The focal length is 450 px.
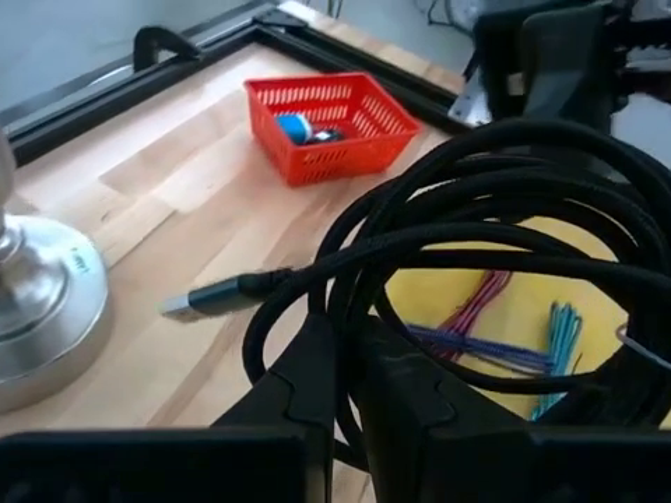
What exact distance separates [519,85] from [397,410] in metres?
0.170

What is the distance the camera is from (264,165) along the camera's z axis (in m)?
0.449

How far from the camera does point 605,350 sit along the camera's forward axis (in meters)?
0.407

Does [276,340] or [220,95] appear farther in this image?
[220,95]

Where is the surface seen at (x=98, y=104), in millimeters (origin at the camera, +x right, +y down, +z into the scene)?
(-230, -143, 422)

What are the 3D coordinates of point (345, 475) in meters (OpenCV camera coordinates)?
(0.006, 0.137, 0.275)

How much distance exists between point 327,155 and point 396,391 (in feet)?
1.228

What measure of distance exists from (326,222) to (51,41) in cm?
228.7

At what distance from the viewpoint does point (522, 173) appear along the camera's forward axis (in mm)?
104

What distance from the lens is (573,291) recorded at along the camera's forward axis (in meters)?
0.445

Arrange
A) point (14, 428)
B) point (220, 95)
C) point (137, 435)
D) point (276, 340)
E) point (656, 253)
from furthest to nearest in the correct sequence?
point (220, 95) > point (276, 340) > point (14, 428) > point (656, 253) > point (137, 435)

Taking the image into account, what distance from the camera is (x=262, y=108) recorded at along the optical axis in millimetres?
424

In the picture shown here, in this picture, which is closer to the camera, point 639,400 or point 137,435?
point 137,435

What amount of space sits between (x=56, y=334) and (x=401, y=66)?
0.588m

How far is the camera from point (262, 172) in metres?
0.442

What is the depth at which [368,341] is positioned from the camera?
8.9 cm

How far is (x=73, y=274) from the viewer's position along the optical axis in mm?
274
